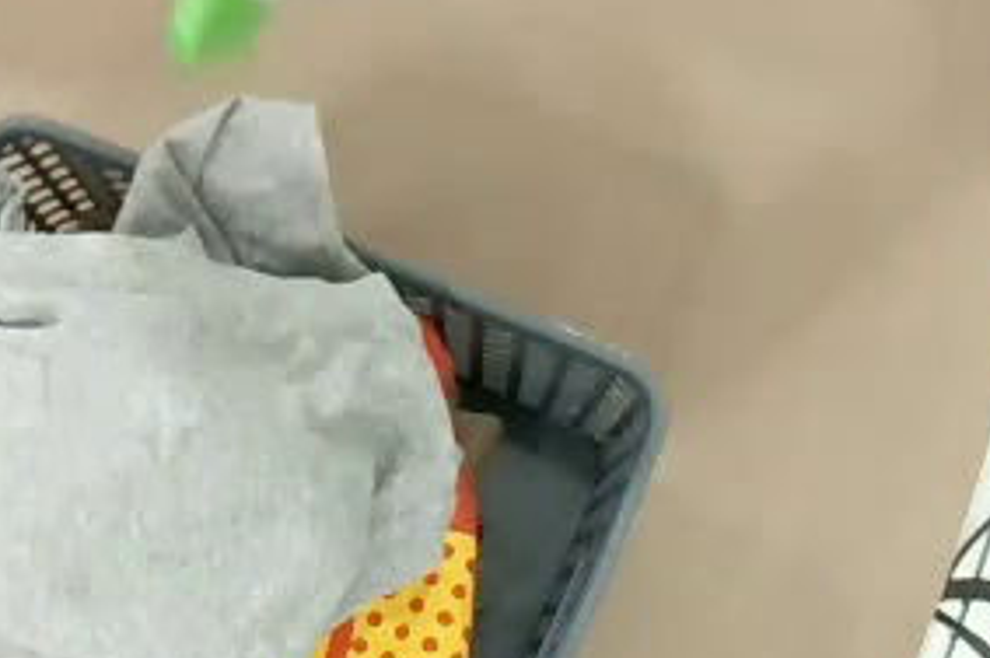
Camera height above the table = 23.1 inches
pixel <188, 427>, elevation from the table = 8.7 inches
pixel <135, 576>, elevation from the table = 8.1 inches
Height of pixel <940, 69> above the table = 0.0 inches
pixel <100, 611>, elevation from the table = 8.0 inches
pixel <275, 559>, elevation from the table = 7.7 inches
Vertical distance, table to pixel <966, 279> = 0.0 inches
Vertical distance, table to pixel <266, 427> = 8.2 inches
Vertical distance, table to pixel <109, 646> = 7.9 inches
